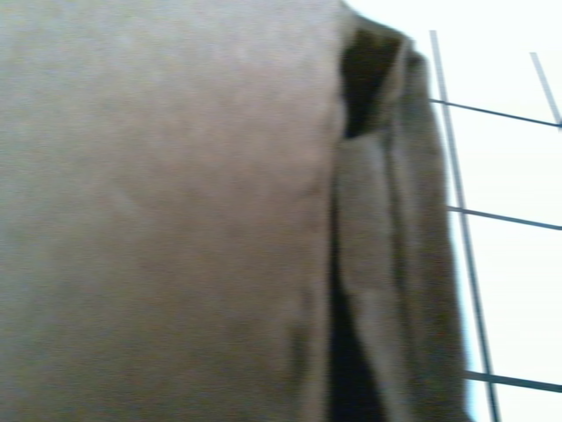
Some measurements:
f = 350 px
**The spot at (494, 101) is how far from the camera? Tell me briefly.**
Close to 0.284 m.

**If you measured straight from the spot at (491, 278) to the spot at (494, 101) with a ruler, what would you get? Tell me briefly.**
~0.162 m

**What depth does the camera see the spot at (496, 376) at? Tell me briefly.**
Somewhere near 0.177 m.

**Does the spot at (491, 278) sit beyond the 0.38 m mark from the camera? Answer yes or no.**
No.

